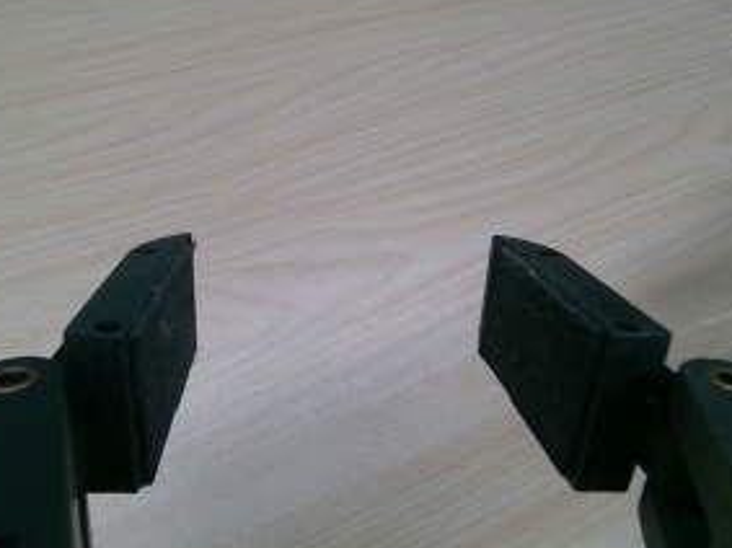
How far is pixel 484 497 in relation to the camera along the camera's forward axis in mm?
183

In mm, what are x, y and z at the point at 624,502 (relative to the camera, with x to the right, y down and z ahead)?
(83, 74, 189)

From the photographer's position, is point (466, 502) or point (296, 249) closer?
point (466, 502)

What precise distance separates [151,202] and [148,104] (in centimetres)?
7.2

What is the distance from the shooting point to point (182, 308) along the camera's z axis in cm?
10.3

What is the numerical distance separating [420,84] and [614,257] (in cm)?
14.2

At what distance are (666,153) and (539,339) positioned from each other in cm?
25.8

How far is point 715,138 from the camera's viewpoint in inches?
12.80

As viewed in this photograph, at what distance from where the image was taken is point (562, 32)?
380 mm

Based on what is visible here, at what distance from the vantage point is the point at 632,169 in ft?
0.98

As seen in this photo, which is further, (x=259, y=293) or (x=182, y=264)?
(x=259, y=293)

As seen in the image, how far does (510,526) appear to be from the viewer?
179mm

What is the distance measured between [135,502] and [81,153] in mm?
168

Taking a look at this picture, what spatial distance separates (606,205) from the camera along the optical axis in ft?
0.91

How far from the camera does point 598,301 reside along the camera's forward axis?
3.57 inches

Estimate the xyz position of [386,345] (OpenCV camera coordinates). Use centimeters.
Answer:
(0.7, 2.7, 21.3)

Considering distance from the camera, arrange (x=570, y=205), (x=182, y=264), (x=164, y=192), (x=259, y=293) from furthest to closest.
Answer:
(x=570, y=205)
(x=164, y=192)
(x=259, y=293)
(x=182, y=264)

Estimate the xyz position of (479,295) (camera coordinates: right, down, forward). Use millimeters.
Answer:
(45, 9, 234)

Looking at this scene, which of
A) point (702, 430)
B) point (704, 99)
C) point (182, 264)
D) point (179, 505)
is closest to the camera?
point (702, 430)

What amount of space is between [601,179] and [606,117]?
54mm

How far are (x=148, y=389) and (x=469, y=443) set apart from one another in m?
0.14

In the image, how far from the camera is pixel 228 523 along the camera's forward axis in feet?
0.54
